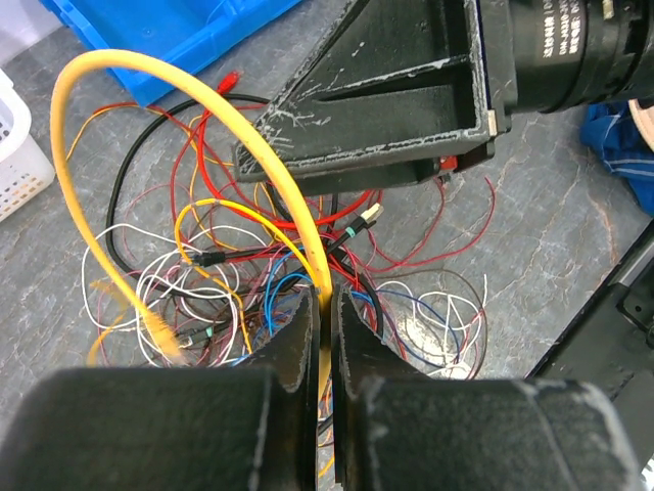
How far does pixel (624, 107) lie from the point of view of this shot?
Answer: 43.0 centimetres
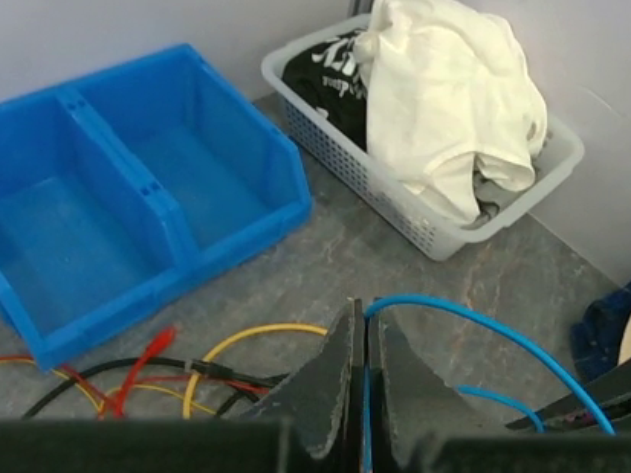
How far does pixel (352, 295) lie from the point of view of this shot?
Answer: 66.1 centimetres
